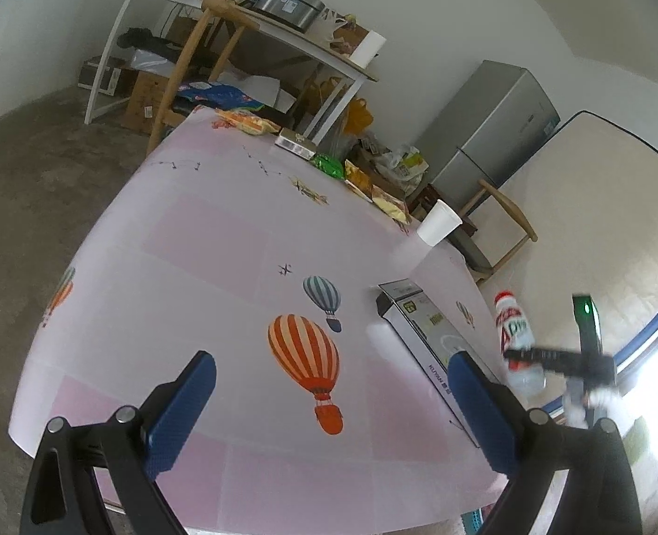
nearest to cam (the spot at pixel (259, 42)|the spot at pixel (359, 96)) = The spot at pixel (259, 42)
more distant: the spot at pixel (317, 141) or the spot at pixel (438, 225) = The spot at pixel (317, 141)
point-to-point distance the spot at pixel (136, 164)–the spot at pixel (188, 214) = 1.066 metres
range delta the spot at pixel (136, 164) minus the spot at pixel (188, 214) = 0.722 metres
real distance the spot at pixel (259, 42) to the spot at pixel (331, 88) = 0.662 metres
